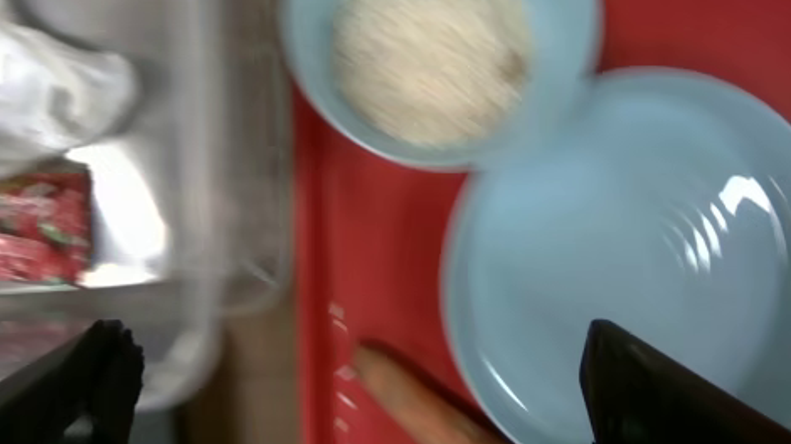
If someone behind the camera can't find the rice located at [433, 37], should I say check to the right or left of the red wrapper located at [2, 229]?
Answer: Right.
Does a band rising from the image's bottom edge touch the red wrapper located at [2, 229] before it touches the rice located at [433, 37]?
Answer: Yes.
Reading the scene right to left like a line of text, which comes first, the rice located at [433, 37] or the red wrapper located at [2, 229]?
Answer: The rice.
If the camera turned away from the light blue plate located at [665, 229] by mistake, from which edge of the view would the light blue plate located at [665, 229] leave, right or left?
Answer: Right.
